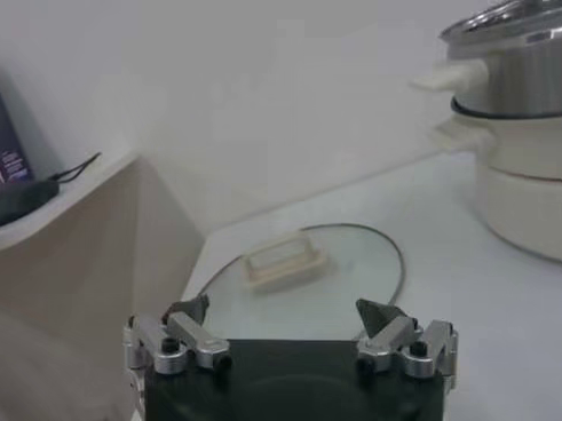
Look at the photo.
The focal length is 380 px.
Estimate, in the real 3D scene, the distance from the surface at (16, 104) to the surface at (481, 292).
Options: 434mm | 806mm | 234mm
806mm
Estimate, in the real 3D scene, the distance from the surface at (552, 184) to the surface at (252, 158).
Options: 727mm | 481mm
481mm
Estimate, in the real 3D scene, the distance from the surface at (301, 133) to the surface at (490, 248).
Options: 210mm | 375mm
375mm
1700mm: is the surface at (252, 158) farther than that from the camera?
Options: Yes | No
No
How far does the camera sit from the surface at (490, 248)?
Options: 255mm | 408mm | 160mm | 100mm
408mm
